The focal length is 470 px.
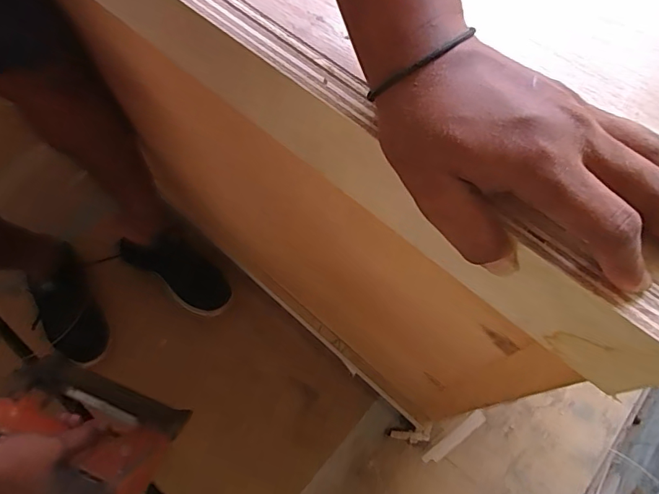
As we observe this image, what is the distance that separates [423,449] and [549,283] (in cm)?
68.0

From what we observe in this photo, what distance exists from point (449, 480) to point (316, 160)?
2.304 feet

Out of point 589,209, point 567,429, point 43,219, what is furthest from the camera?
point 43,219

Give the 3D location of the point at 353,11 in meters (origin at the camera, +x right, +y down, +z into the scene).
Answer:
(0.011, -0.105, 0.210)

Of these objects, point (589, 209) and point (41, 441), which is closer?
point (589, 209)

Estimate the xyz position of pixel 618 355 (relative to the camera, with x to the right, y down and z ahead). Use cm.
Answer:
(14.0, 5.3, 22.8)

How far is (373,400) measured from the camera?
0.83 m

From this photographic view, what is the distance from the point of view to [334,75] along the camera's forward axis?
0.850ft

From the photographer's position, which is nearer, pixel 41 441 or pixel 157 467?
pixel 41 441

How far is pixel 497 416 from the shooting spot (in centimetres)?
84.7

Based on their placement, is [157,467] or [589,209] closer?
[589,209]

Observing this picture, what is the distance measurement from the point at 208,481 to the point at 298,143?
701 millimetres

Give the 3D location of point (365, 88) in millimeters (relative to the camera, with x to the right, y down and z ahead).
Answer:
(20, -85, 254)

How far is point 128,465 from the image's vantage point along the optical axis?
18.34 inches

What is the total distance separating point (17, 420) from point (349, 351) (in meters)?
0.49

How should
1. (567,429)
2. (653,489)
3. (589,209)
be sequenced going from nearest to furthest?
(589,209)
(653,489)
(567,429)

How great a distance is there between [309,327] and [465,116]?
2.332ft

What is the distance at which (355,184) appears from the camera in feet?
0.97

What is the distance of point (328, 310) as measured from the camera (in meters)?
0.74

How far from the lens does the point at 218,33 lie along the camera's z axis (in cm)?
27.7

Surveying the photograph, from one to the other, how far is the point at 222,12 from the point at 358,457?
727 mm

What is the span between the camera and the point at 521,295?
0.25 metres

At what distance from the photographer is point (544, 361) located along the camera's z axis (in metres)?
0.33
